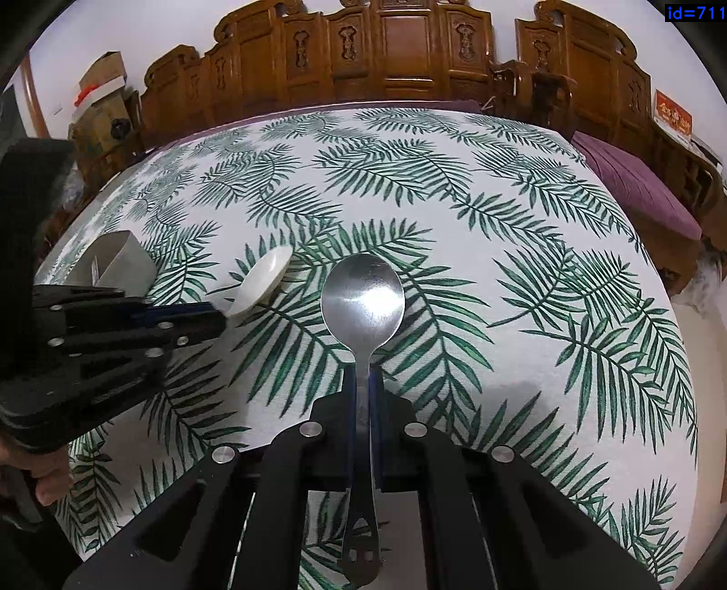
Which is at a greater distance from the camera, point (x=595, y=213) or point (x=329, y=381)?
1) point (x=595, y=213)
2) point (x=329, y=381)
1
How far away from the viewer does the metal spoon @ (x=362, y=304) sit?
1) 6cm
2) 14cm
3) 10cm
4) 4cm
2
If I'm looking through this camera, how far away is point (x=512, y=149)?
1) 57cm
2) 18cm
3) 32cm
3
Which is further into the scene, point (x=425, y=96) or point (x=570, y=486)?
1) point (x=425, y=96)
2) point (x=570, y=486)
1
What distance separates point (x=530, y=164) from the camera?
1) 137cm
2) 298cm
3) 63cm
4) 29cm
4
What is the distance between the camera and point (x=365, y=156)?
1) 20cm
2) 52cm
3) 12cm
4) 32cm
4
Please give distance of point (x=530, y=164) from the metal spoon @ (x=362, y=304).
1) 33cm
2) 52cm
1
